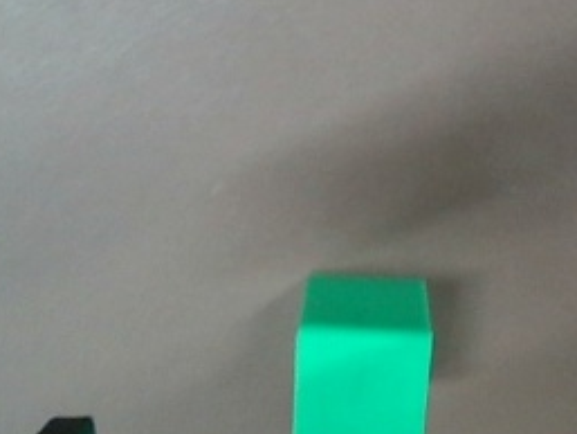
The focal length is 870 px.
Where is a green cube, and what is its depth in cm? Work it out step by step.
Pixel: (364, 336)
Edge pixels: (295, 362), (429, 367)
Size in pixels = sqrt((429 - 295)^2 + (367 - 362)^2) = 134 px
Physical size: about 3.6 cm
Depth = focal length * physical size / size in pixels = 870 * 3.6 / 134 = 23.4 cm
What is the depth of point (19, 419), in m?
0.268
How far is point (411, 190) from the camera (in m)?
0.252
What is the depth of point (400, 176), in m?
0.251
